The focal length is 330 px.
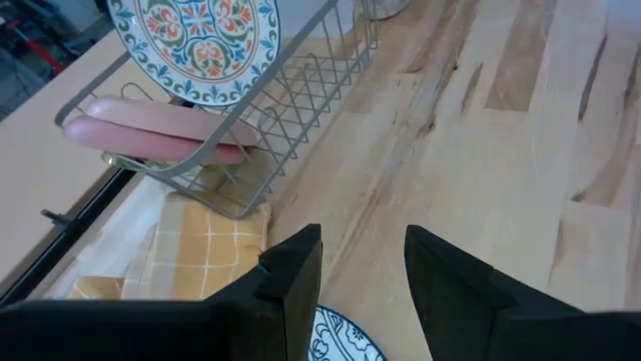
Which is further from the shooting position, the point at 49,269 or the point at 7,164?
the point at 7,164

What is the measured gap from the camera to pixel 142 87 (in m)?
0.70

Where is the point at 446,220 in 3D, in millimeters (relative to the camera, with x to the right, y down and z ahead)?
(117, 34, 307)

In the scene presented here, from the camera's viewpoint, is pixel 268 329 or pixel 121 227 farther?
pixel 121 227

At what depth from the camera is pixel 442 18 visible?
0.50 meters

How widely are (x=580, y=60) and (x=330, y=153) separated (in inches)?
11.92

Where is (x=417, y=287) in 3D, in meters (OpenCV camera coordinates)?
(0.027, 0.030, 0.093)

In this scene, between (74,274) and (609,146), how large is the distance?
64.4 cm

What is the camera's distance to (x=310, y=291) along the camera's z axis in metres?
0.09

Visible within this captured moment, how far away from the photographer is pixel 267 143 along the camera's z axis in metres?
0.45

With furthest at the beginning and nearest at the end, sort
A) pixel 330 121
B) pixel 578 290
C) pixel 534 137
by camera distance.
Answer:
1. pixel 330 121
2. pixel 534 137
3. pixel 578 290

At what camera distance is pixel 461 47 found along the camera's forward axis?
1.450ft

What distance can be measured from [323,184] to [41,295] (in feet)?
1.38

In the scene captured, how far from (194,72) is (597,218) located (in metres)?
0.44

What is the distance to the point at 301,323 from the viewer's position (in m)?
0.08

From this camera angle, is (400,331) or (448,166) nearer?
(400,331)

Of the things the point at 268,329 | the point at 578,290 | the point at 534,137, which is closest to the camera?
the point at 268,329

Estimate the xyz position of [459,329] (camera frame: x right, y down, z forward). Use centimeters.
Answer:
(2.9, 3.1, 6.9)

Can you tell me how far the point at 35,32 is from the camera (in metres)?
2.94

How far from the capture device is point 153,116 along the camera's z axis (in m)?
0.31

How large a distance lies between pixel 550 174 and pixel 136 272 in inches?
15.69

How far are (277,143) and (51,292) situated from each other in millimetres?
369

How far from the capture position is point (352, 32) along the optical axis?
0.56m
